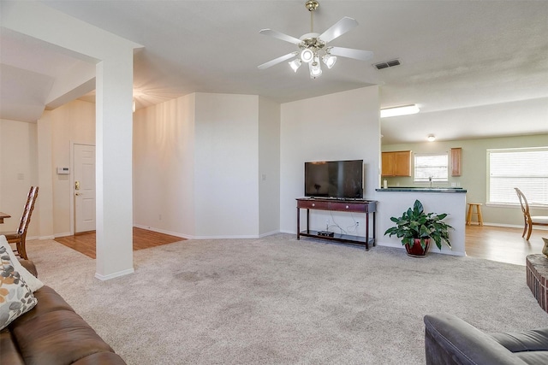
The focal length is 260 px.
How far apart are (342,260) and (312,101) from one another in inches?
129

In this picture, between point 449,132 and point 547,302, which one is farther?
point 449,132

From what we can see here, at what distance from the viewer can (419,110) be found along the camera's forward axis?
6191mm

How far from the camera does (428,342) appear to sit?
1128mm

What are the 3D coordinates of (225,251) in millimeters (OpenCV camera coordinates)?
(-782, 1121, 4250)

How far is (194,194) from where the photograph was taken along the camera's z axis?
17.0ft

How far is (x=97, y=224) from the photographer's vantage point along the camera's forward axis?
308cm

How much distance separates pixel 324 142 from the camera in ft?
17.5

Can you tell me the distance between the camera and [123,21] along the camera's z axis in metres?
2.82

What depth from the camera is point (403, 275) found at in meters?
3.23

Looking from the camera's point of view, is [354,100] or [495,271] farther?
[354,100]

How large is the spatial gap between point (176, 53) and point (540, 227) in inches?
349

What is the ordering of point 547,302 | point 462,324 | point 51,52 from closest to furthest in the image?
point 462,324 → point 547,302 → point 51,52

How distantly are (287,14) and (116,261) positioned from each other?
11.0ft

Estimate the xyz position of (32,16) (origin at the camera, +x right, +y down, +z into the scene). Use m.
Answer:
(-2.31, -1.59, 2.51)

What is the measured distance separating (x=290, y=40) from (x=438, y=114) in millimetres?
5550

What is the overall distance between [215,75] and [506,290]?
4737mm

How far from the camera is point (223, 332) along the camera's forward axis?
199cm

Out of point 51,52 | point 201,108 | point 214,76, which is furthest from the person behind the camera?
point 201,108

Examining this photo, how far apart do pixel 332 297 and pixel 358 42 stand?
2.95 metres

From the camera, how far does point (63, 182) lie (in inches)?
216

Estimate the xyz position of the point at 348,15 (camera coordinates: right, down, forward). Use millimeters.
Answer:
(766, -1707, 2688)

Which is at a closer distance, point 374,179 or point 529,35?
point 529,35
